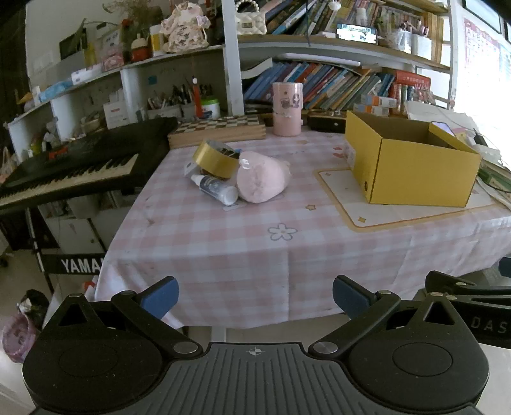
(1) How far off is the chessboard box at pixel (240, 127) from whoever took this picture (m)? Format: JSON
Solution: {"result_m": 0.632}
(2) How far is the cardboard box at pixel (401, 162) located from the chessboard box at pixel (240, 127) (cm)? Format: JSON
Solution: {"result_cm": 45.0}
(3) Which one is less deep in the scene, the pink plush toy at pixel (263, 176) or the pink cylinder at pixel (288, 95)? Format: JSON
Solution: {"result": "pink plush toy"}
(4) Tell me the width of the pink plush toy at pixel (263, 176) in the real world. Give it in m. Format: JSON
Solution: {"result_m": 0.080}
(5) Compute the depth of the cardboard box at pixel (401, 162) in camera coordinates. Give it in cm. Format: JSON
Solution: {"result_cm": 31.5}
